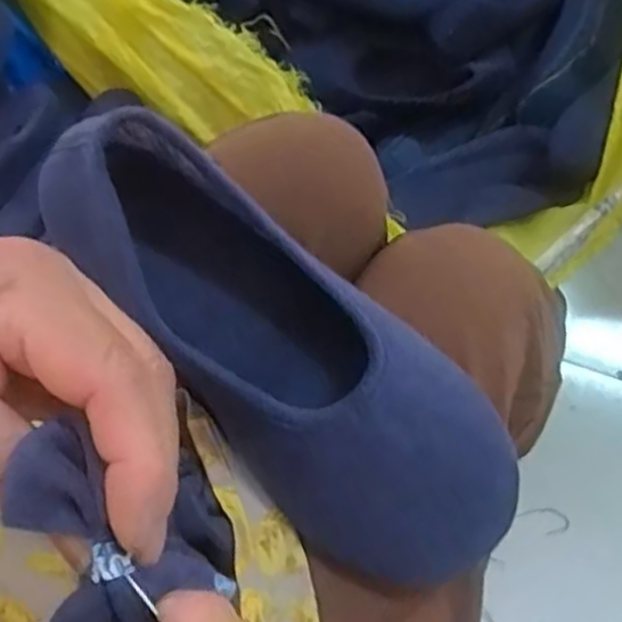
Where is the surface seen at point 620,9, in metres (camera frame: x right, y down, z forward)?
(0.324, -0.315, 0.796)

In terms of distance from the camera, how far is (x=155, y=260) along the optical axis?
0.349m

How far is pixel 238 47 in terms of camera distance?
2.040ft

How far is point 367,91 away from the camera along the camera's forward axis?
0.865 m

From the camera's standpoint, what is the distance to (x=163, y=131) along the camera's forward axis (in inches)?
11.99

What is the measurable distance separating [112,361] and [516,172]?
0.678m

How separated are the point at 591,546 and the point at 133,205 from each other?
25.39 inches

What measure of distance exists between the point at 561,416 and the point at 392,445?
1.933 ft

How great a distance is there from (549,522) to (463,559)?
1.791 feet

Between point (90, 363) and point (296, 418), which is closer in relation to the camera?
point (90, 363)

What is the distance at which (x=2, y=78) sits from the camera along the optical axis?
70.7 cm

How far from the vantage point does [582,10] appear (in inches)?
32.34

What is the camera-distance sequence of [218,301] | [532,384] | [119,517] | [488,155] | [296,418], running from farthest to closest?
[488,155], [532,384], [218,301], [296,418], [119,517]

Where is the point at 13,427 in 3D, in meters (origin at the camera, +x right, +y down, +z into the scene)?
(-0.082, 0.032, 0.204)

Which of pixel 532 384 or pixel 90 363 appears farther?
pixel 532 384

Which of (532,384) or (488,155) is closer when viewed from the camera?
(532,384)

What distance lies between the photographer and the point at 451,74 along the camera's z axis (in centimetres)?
83.4

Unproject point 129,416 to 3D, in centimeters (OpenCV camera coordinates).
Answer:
(-4.6, 2.7, 18.9)

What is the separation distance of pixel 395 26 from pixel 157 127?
615 mm

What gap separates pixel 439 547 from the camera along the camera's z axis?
0.306 meters

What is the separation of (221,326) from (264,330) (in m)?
0.020

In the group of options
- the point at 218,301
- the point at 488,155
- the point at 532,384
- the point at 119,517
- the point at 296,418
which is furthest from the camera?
the point at 488,155

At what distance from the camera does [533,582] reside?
788mm
